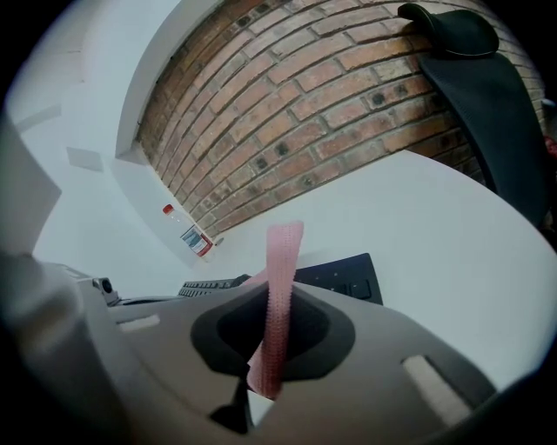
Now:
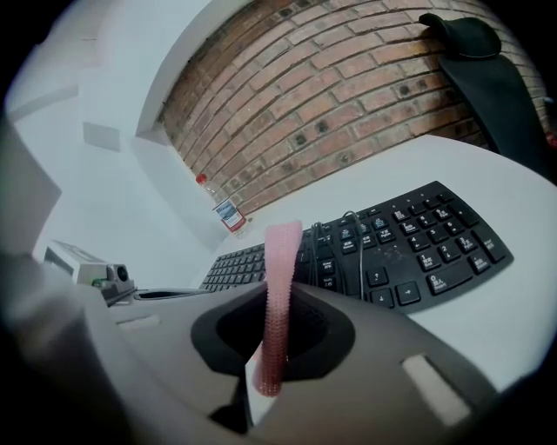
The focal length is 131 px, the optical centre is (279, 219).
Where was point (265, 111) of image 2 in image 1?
[226, 135]
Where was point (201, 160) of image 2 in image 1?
[176, 180]
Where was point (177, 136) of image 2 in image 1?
[154, 157]
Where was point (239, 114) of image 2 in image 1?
[203, 138]
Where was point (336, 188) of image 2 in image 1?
[290, 219]
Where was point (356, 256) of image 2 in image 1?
hidden
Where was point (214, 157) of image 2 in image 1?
[186, 179]
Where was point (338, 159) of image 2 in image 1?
[301, 182]
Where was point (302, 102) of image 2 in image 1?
[260, 124]
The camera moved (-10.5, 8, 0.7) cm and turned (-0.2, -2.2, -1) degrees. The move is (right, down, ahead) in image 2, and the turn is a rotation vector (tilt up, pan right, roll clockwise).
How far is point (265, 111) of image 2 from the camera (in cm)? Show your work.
Same point in image 1: (226, 135)
Lens distortion: too large to triangulate
Depth by eye ≈ 35.6 cm
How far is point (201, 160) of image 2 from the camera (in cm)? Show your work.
Same point in image 1: (176, 180)
Lens distortion: too large to triangulate
Depth by eye ≈ 52.8 cm
